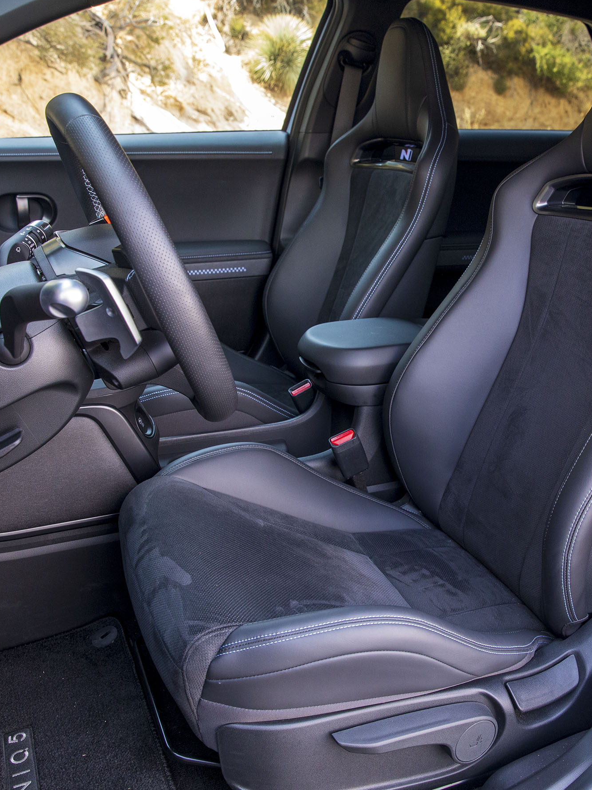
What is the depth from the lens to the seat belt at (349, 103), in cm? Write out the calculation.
Edge pixels: (349, 63), (333, 143)
Real size across the view ≈ 26.3 cm
Size in the image = √((349 - 333)² + (143 - 63)²) = 82 px
Focal length ≈ 780 px
Depth = focal length · real size / size in the image = 780 · 26.3 / 82 = 250.2 cm
